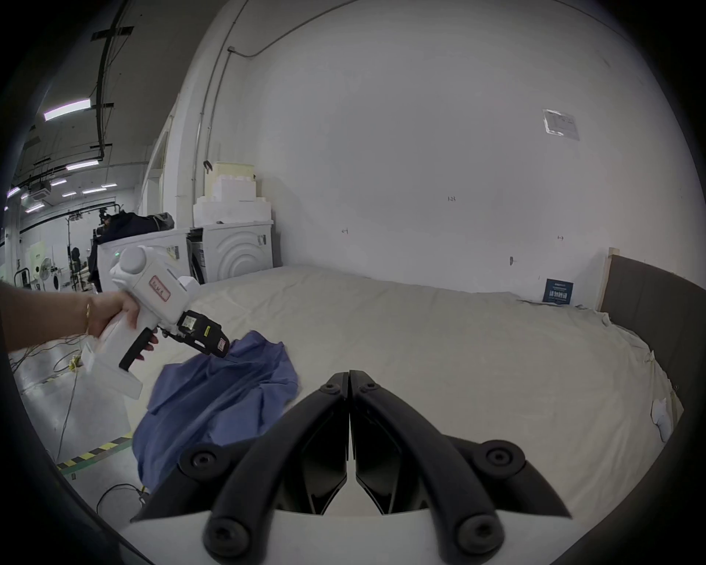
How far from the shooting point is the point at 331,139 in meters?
1.188

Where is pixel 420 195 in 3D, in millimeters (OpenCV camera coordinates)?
(356, -466, 1016)

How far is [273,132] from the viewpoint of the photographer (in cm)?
143.1

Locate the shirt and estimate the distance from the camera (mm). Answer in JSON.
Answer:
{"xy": [213, 398], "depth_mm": 277}

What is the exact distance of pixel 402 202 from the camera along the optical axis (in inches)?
42.29

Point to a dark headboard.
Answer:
(657, 305)

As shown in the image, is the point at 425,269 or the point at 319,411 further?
the point at 425,269

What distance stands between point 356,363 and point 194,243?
1.264m

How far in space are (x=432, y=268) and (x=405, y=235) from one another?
0.233 metres

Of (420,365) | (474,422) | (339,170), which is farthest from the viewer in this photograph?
(339,170)

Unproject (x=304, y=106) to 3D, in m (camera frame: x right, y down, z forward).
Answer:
(-0.381, -1.377, 1.218)

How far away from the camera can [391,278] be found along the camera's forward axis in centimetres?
121.0

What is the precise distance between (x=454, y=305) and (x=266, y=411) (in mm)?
722

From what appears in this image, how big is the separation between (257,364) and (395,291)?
0.663 meters

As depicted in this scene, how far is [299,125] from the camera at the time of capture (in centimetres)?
128.4

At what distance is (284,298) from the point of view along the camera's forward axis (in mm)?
807

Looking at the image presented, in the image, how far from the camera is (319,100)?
45.17 inches

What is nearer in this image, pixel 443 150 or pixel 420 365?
pixel 420 365

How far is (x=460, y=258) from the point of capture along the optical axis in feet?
3.228
